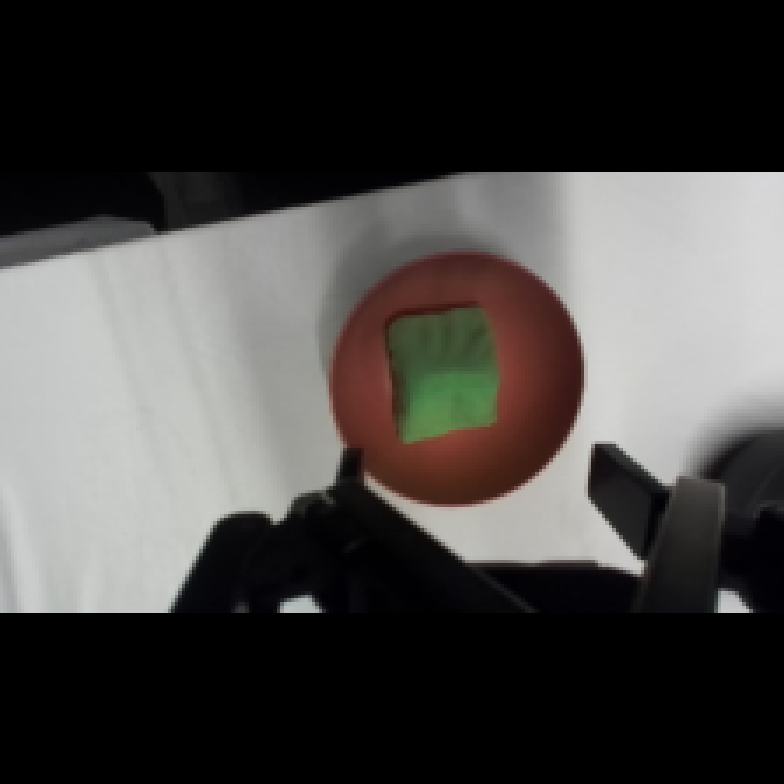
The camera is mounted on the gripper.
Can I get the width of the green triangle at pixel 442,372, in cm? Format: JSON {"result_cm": 7.3}
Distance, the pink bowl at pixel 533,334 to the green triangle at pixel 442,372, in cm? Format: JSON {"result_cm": 7.5}
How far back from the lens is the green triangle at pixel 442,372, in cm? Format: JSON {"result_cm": 30.1}
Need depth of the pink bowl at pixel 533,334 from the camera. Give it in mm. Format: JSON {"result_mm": 312}
